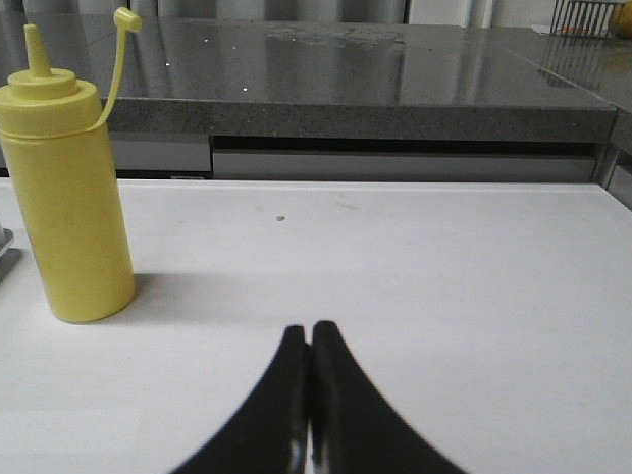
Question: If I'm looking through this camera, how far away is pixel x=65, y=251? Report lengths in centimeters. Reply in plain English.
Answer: Looking through the camera, pixel x=65, y=251 is about 33.5 cm away.

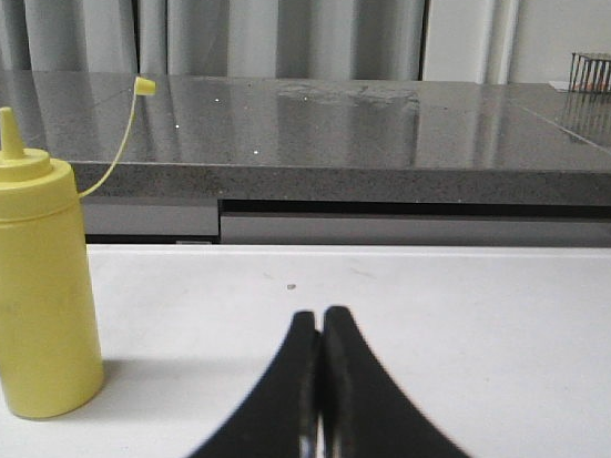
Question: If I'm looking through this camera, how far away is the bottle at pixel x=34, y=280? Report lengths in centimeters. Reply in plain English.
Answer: Looking through the camera, the bottle at pixel x=34, y=280 is about 33.3 cm away.

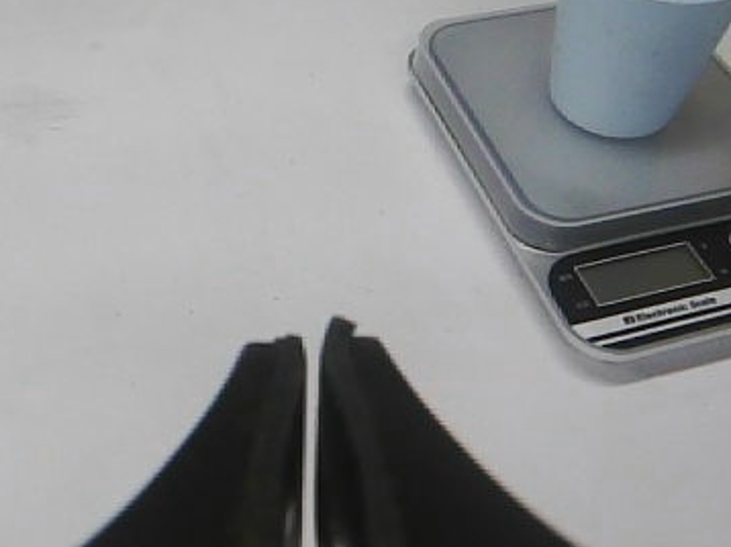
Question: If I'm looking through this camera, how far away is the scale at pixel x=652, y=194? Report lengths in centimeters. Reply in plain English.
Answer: Looking through the camera, the scale at pixel x=652, y=194 is about 43.2 cm away.

